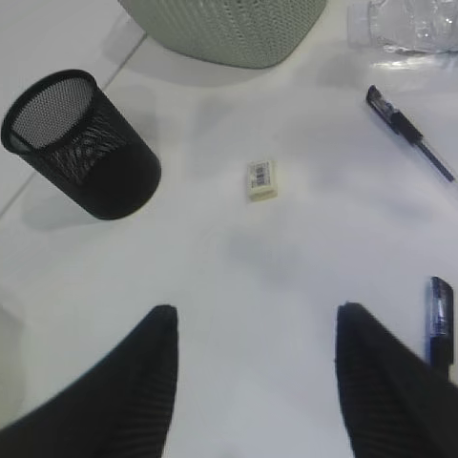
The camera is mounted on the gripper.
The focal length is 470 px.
Sideways adjustment for the small yellow eraser in cm? Return JSON. Use signs: + is left.
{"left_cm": -0.8}
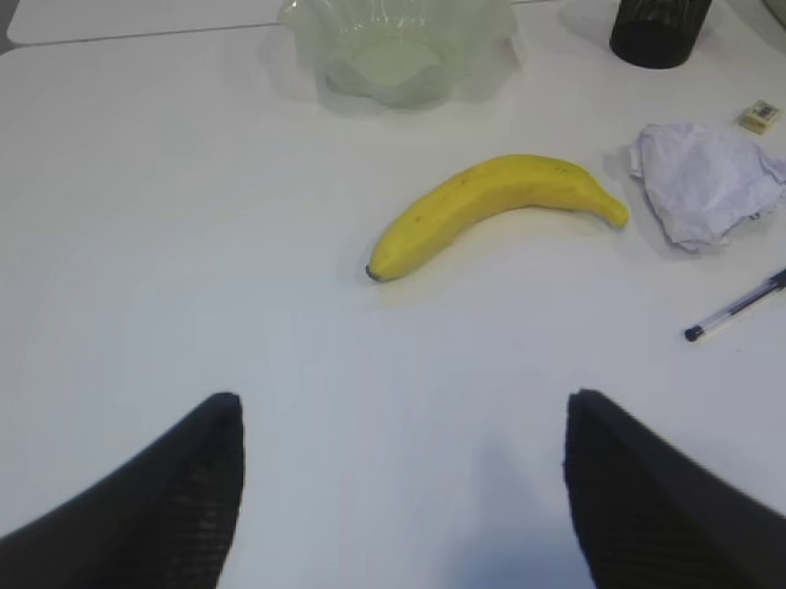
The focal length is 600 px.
Sideways adjustment for the banana in cm? Return JSON. Use signs: + is left.
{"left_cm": -8.0}
